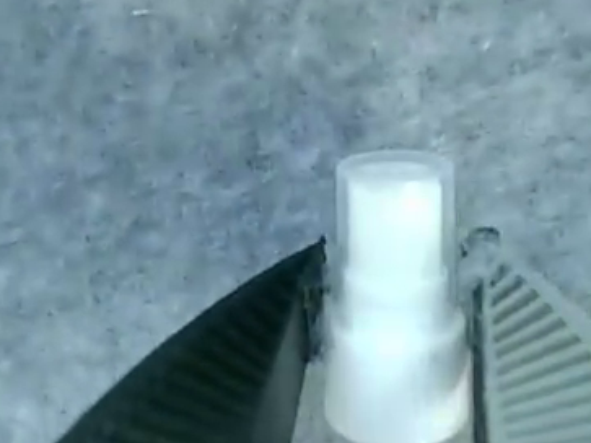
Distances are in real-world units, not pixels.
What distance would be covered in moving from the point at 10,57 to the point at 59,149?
0.019m

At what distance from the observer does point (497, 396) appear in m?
0.094

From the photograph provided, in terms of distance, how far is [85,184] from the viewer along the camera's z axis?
0.145 metres

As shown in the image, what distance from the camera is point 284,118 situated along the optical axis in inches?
5.23

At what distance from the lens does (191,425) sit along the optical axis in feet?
0.309

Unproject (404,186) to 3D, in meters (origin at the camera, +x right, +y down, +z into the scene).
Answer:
(0.016, -0.005, 0.108)

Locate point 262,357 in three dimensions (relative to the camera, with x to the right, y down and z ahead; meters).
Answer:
(-0.004, 0.019, 0.107)

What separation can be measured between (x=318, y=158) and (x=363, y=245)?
1.08 inches

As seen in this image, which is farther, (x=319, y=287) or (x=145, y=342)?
(x=145, y=342)

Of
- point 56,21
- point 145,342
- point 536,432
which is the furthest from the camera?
point 145,342

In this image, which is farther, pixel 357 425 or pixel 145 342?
pixel 145 342

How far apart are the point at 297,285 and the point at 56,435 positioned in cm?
7.8

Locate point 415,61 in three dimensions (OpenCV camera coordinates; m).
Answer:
(0.021, -0.028, 0.124)

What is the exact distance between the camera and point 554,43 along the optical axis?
0.390ft

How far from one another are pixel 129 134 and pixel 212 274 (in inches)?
1.23

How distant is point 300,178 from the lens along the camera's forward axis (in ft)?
0.447

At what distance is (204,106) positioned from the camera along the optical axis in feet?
0.443

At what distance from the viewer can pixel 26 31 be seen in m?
0.137

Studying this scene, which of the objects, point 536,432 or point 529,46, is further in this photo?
point 529,46

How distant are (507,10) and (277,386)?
0.231ft

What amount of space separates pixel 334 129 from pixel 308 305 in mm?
32

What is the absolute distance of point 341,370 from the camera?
0.120 metres

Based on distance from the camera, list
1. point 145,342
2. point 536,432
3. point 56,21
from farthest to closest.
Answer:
point 145,342 → point 56,21 → point 536,432
